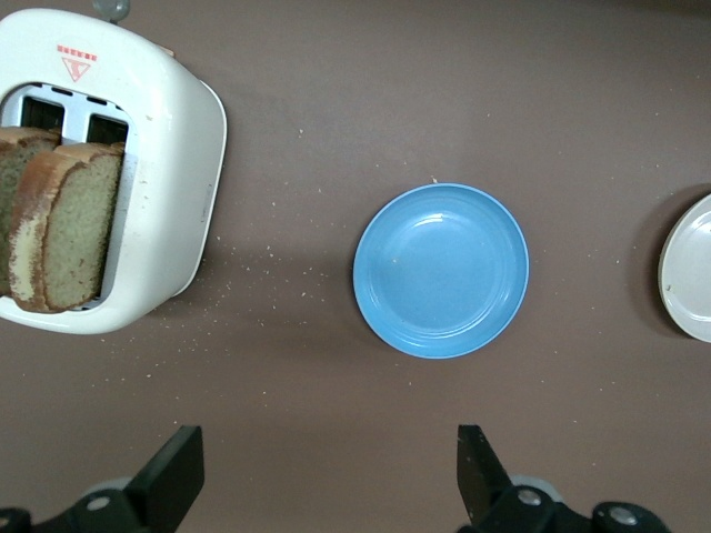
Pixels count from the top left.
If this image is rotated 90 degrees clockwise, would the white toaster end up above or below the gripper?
Above
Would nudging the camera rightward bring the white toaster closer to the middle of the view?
No
